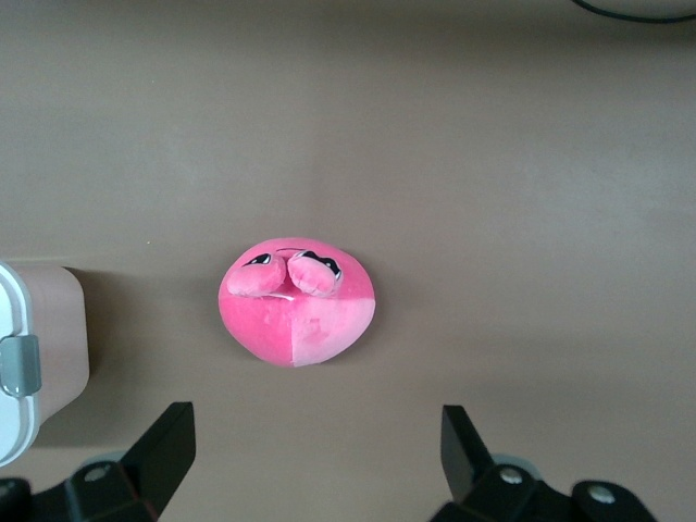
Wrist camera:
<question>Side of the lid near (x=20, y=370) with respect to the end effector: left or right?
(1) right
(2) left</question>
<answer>(2) left</answer>
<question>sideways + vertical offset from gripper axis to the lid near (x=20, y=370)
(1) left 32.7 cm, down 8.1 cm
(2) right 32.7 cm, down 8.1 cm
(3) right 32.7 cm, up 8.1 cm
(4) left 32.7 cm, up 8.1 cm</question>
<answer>(1) left 32.7 cm, down 8.1 cm</answer>
